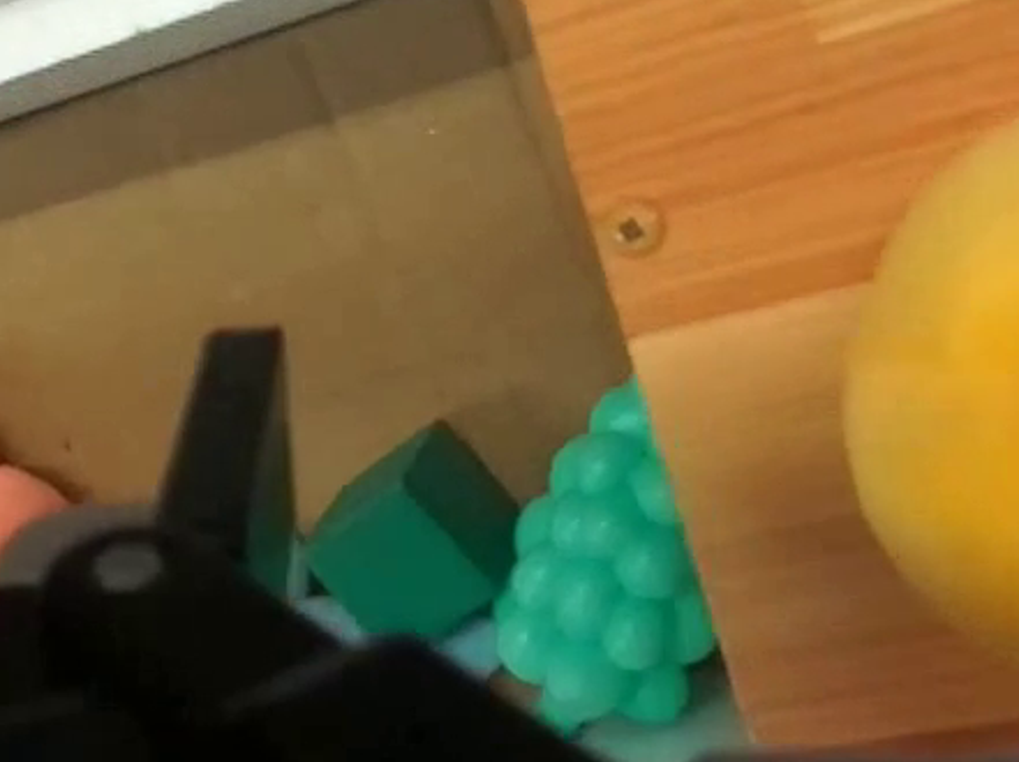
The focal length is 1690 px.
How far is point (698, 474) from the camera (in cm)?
23.1
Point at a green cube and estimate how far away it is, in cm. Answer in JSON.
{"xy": [412, 534], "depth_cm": 33.1}
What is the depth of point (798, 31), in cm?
21.6
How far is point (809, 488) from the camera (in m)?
0.226
